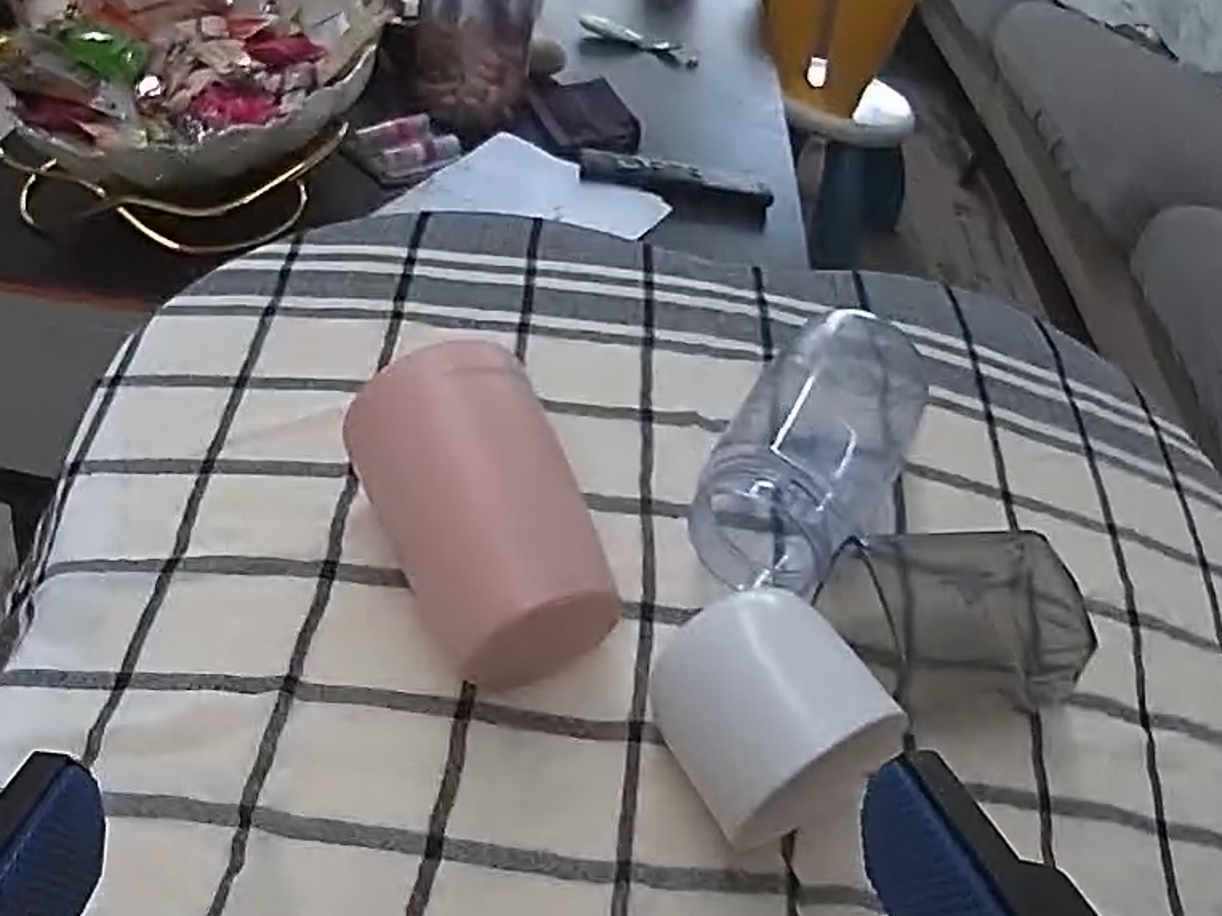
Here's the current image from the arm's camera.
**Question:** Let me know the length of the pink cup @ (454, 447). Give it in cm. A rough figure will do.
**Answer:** 12

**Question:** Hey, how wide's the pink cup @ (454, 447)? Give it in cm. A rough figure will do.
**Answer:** 7

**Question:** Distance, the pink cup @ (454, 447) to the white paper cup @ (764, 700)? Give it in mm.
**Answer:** 131

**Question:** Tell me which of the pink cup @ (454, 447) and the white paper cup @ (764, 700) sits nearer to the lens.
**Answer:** white paper cup

